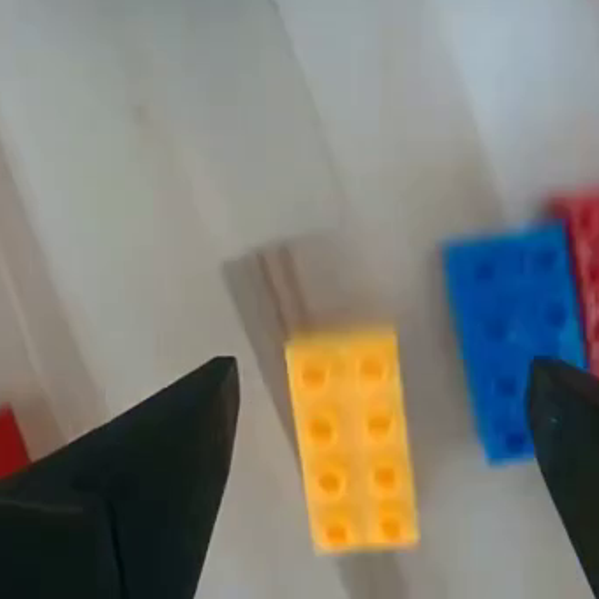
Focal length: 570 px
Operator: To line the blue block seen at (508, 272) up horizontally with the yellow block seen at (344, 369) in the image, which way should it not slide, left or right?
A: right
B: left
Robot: A
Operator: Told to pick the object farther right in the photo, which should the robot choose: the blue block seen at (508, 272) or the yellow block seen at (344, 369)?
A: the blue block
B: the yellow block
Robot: A
